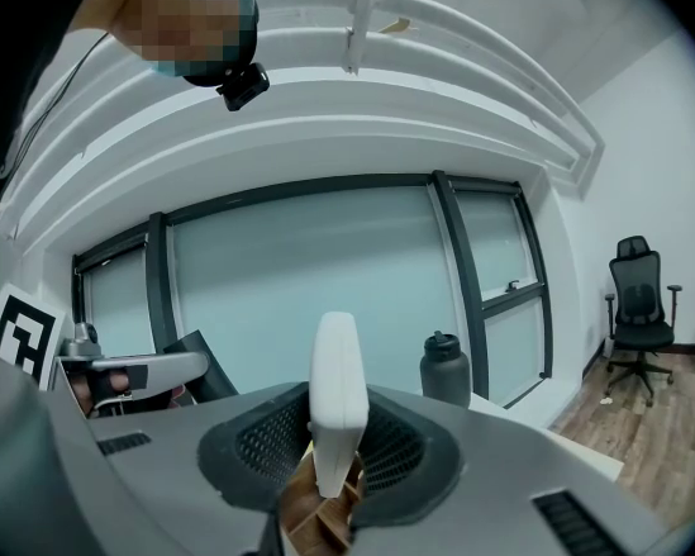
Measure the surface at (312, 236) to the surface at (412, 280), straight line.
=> about 58.7 cm
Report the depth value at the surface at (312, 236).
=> about 97.1 cm
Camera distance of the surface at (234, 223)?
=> about 91.0 cm
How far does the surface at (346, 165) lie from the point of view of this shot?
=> about 89.9 cm
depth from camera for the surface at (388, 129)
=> about 73.9 cm
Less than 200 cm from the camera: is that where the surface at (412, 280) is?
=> yes
